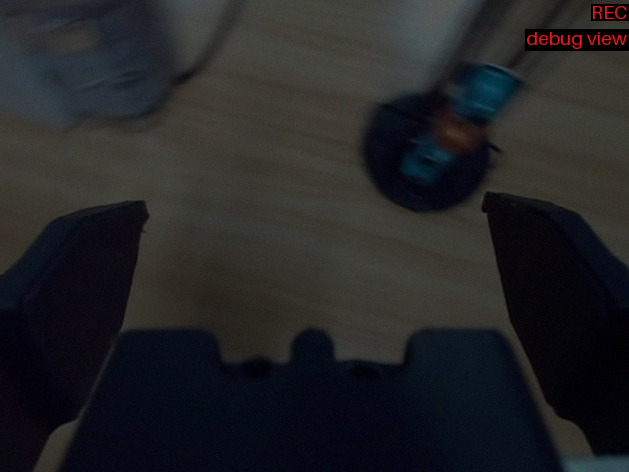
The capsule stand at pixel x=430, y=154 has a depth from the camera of 305 millimeters.
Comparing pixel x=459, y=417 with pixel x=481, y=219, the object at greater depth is pixel x=481, y=219.
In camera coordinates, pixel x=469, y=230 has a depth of 365 millimeters.
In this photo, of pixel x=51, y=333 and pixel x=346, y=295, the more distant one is pixel x=346, y=295.
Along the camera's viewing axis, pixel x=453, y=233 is 363 millimeters out.
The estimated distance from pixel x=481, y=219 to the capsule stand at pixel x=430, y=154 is 94 millimeters.
